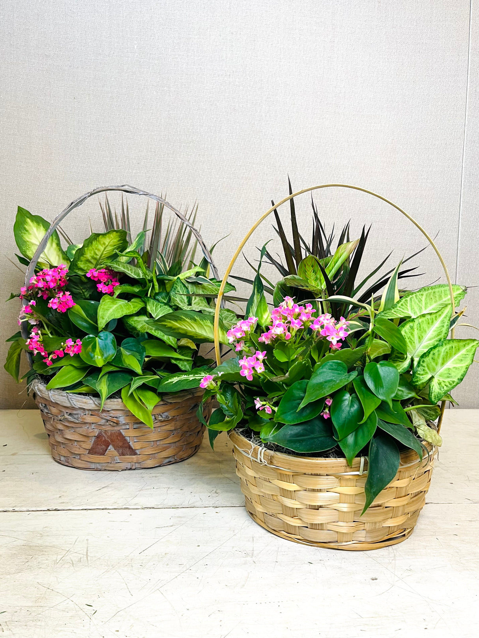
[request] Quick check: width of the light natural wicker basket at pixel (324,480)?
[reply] Close to 0.224 m.
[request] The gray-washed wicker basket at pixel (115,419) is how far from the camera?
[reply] Estimated at 1.008 m.
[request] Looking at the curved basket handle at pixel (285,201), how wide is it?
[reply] roughly 0.249 m
